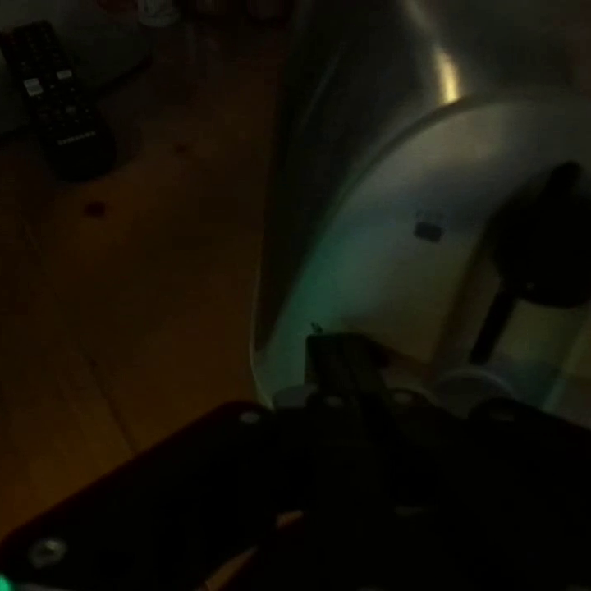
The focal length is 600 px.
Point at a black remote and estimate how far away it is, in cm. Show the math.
Position in the image: (70, 125)
Edges: (29, 113), (82, 87)
Size in pixels = √((82 - 29)² + (113 - 87)²) = 59 px
Physical size ≈ 4.1 cm
Distance = focal length · physical size / size in pixels = 600 · 4.1 / 59 = 41.7 cm
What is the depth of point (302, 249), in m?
0.176
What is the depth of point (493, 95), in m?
0.123
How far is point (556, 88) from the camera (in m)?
0.120
